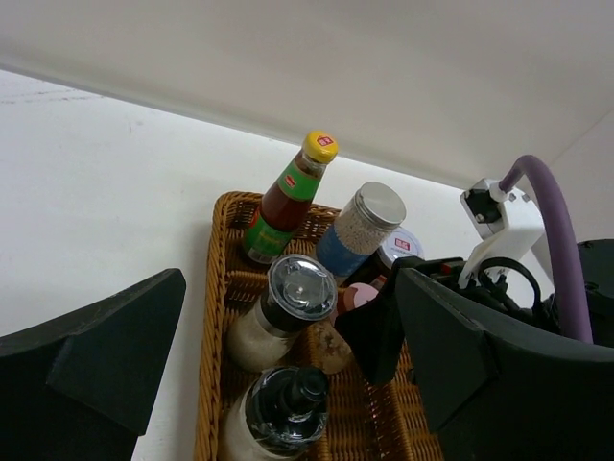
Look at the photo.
**Question:** Lateral offset direction of the brown wicker tray at 376,423 relative to the TCP: left or right?
**Answer:** right

**Question:** The gripper tips — how far from the shiny-lidded bottle at 280,415 in centimeters? Roughly is fine. Number only.
**Answer:** 15

